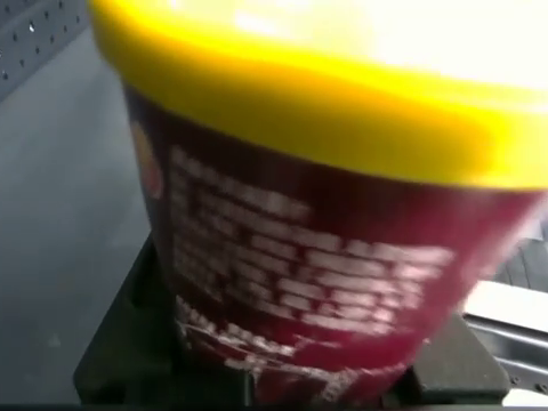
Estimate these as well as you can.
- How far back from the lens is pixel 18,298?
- That's 19.5 cm.
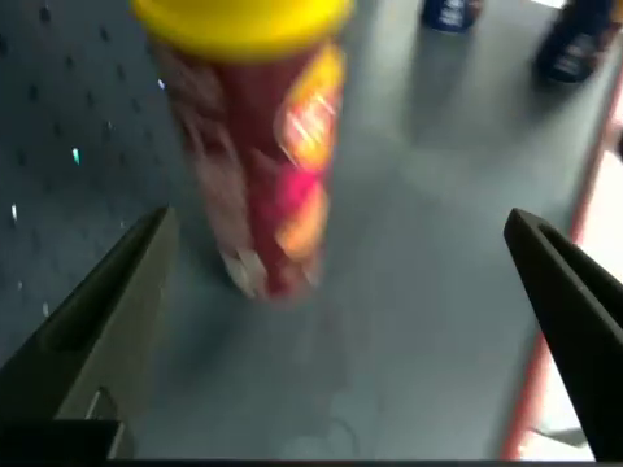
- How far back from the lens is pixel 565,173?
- That's 33.9 cm.
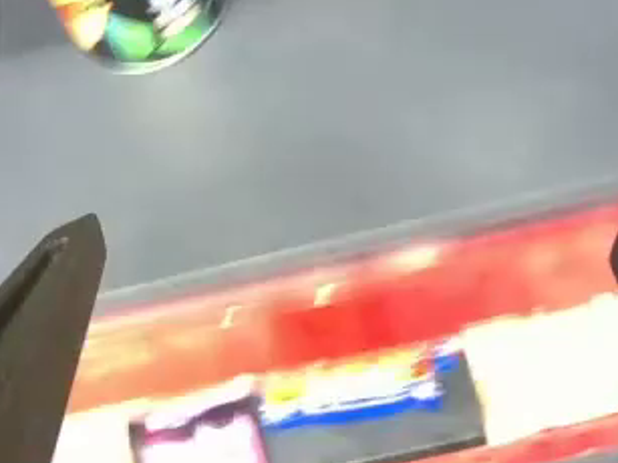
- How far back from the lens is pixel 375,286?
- That's 22.0 cm.
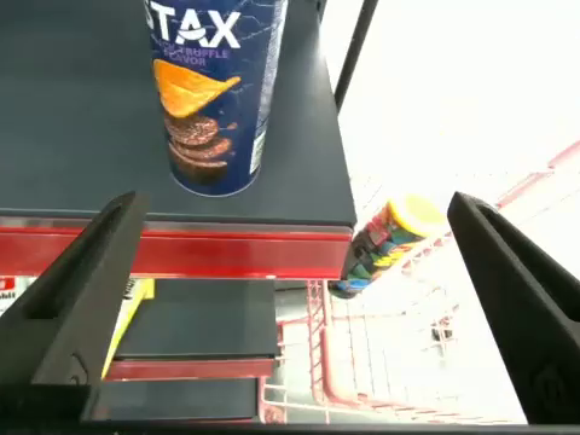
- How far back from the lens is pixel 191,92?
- That's 18.7 cm.
